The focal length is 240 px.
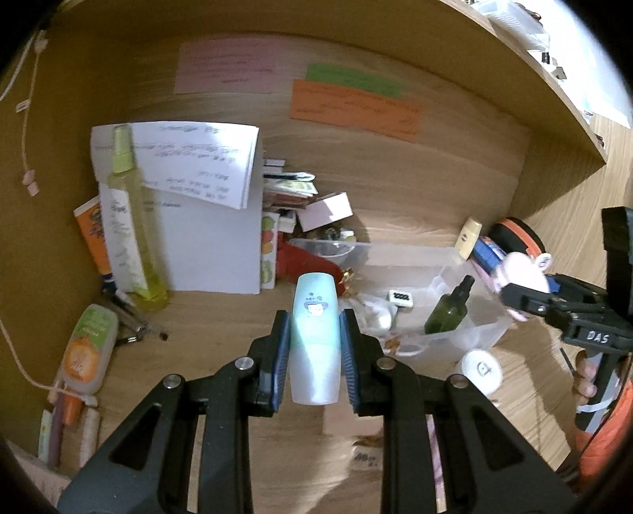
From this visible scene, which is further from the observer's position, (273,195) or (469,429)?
(273,195)

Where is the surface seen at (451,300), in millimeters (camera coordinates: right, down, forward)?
(162, 54, 258)

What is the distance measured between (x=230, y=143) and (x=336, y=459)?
0.278 m

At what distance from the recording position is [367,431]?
6.82 inches

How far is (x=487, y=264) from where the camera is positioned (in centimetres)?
39.8

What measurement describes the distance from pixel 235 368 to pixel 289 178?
256mm

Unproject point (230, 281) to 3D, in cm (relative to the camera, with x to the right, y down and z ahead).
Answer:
(-11.0, 3.3, 29.8)

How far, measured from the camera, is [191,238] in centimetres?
25.7

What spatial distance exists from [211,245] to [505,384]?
0.425 metres

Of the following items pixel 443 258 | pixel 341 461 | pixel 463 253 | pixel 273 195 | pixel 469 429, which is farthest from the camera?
pixel 463 253

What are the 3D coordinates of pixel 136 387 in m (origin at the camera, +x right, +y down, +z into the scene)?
(-0.181, 0.133, 0.167)

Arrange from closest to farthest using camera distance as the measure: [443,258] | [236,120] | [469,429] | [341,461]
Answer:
[469,429] < [341,461] < [236,120] < [443,258]

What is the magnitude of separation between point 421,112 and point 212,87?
0.326m

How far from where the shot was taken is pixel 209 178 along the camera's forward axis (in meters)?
0.183

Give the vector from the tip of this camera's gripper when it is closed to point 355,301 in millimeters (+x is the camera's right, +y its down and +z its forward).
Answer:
(41, 13, 124)

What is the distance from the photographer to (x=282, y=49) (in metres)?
0.245

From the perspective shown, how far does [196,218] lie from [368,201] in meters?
0.278

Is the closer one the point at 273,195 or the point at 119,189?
the point at 119,189

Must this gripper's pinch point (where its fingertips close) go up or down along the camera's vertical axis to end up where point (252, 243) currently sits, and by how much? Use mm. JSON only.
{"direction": "up", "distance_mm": 49}

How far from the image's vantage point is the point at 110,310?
0.217 metres

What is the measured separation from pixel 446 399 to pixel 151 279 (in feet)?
0.966

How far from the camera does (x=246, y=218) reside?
253 millimetres

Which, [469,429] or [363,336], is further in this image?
[363,336]

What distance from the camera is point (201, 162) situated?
0.580ft

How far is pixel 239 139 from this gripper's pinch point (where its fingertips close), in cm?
14.2

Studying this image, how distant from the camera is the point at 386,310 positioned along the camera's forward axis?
255 millimetres

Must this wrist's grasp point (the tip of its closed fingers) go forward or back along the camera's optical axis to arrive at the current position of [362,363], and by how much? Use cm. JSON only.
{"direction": "back", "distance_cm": 5.0}
